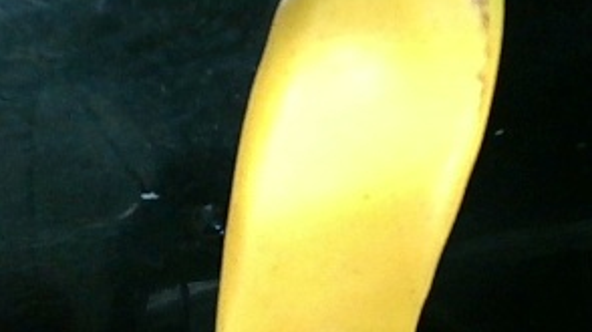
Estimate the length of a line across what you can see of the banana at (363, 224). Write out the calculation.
Physical size ≈ 3.4 cm
Edges: (232, 192), (443, 244)
Size in the image = √((443 − 232)² + (244 − 192)²) = 217 px
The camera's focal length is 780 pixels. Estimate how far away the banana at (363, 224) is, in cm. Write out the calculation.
Distance from the camera = focal length × physical size / size in the image = 780 × 3.4 / 217 = 12.2 cm
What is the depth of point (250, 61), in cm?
18.6
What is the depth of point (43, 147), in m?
0.19
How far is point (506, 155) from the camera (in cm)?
20.1
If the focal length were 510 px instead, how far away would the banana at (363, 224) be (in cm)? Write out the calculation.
Distance from the camera = focal length × physical size / size in the image = 510 × 3.4 / 217 = 8.0 cm
